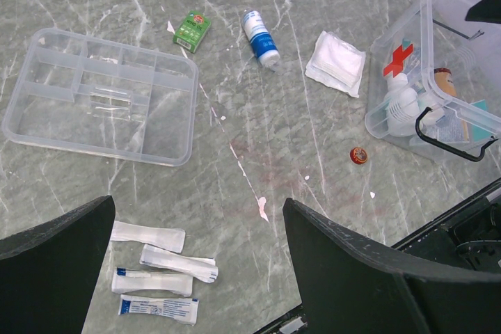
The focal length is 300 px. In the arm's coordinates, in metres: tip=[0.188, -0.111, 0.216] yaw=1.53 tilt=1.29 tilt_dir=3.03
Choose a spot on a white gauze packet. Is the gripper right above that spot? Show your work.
White gauze packet: at (179, 309)
Where the gripper would land: (157, 252)
Error right in the image ≈ 0.028 m
Error up in the image ≈ -0.057 m
Image right, in the arm's axes = (cos(yaw), sin(yaw)) = (cos(1.53), sin(1.53)) = (0.041, 0.999)
Image up, in the arm's axes = (-sin(yaw), cos(yaw)) = (-0.999, 0.041)
Move = error right × image right + error up × image up = 0.028 × (0.041, 0.999) + (-0.057) × (-0.999, 0.041) = (0.058, 0.026) m
Target = tip + move = (0.188, -0.111) + (0.058, 0.026) = (0.246, -0.085) m
Distance to move = √(0.058² + 0.026²) = 0.064 m
Lined up (within 0.02 m)? 0.064 ≥ 0.02, so no
